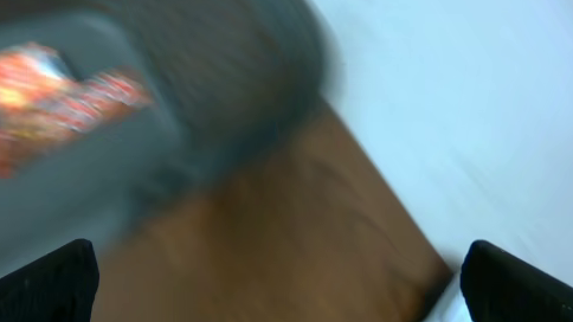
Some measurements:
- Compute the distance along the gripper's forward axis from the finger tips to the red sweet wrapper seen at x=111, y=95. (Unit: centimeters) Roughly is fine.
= 34
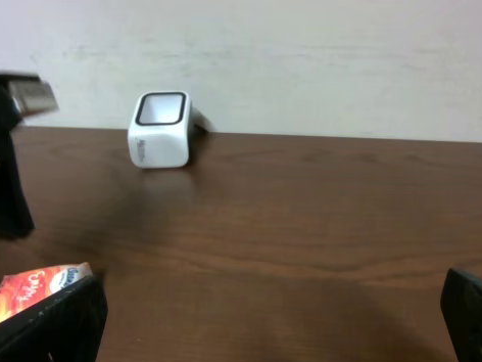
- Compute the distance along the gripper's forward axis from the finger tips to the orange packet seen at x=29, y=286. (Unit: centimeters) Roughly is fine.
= 14
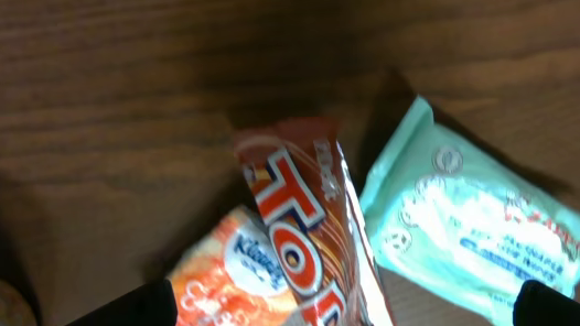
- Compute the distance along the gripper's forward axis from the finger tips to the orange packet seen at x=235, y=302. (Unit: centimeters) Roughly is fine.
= 4
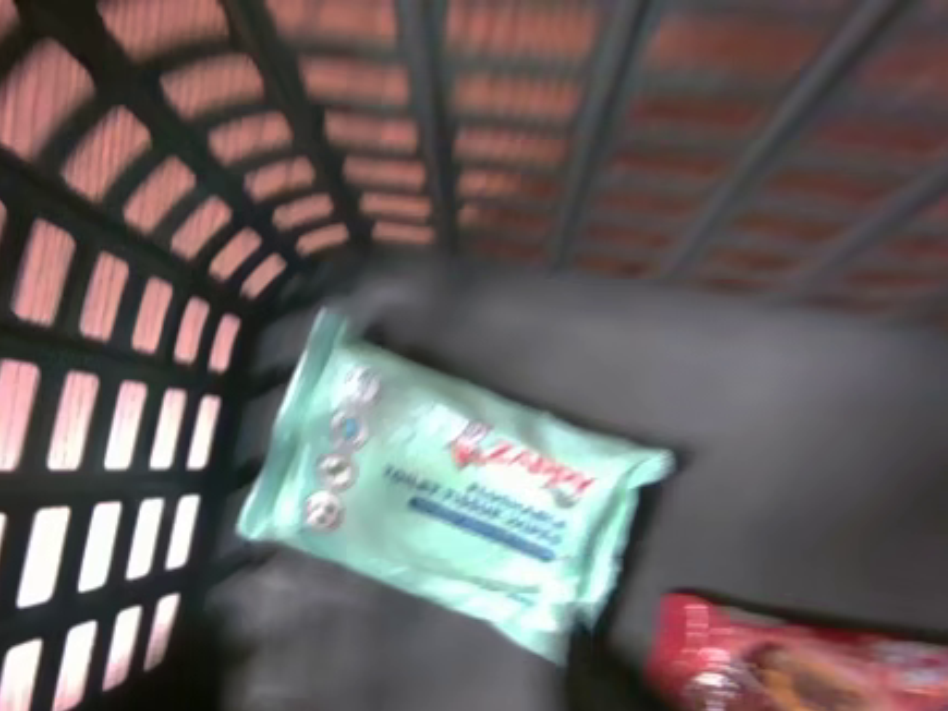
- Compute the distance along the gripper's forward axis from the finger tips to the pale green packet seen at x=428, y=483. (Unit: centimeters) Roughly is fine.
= 13
